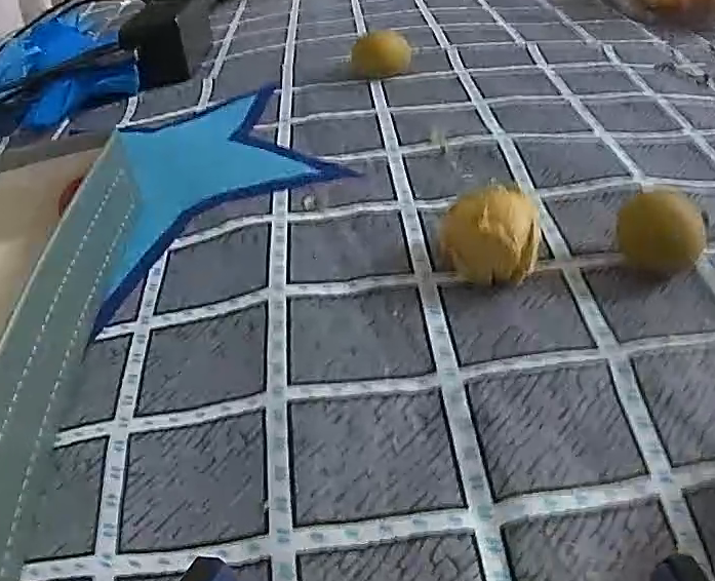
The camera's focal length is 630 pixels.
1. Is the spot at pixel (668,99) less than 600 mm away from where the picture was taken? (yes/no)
Yes.
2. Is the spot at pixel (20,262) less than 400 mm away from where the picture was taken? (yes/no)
Yes.
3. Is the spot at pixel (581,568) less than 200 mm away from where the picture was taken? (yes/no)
Yes.
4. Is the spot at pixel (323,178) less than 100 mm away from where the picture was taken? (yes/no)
No.
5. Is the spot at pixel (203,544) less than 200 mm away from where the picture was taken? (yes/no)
Yes.
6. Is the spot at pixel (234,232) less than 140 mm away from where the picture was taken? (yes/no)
No.
